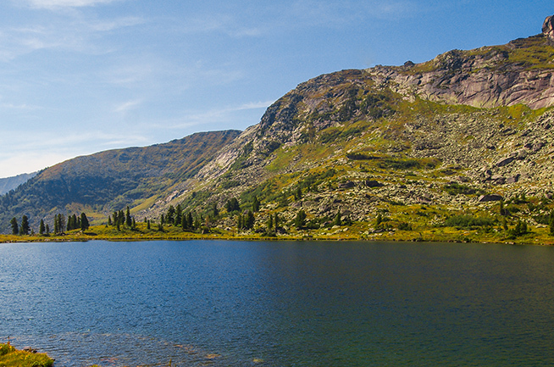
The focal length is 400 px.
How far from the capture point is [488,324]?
5441 centimetres

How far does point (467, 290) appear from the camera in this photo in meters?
79.4

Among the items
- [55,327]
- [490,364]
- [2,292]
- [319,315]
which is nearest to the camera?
[490,364]

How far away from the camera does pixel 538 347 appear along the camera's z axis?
1770 inches

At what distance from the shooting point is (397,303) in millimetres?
66486

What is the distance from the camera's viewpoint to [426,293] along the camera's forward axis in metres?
75.6

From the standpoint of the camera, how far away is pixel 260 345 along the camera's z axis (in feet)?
143

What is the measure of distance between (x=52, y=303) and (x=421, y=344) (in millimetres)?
56896

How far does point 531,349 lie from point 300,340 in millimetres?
24952

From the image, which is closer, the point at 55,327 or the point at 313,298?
the point at 55,327

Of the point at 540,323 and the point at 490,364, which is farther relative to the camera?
the point at 540,323

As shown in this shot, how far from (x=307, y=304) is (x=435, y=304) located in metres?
20.8

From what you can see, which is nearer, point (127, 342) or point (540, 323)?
point (127, 342)

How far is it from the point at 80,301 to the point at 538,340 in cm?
6637

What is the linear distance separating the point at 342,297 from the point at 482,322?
23.6m

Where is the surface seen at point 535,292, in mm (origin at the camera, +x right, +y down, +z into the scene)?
(47559, 21560, 77225)

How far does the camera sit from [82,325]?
161 ft

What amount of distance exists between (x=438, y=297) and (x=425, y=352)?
1283 inches

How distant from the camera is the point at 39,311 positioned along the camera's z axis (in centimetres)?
5648

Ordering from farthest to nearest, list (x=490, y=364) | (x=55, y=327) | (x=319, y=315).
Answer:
(x=319, y=315) > (x=55, y=327) > (x=490, y=364)

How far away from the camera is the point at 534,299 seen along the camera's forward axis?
71.0m

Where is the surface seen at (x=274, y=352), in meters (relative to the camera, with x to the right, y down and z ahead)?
(-0.46, 18.73, 41.46)

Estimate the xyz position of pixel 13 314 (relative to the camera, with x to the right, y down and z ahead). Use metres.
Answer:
(-39.52, 19.86, 54.50)
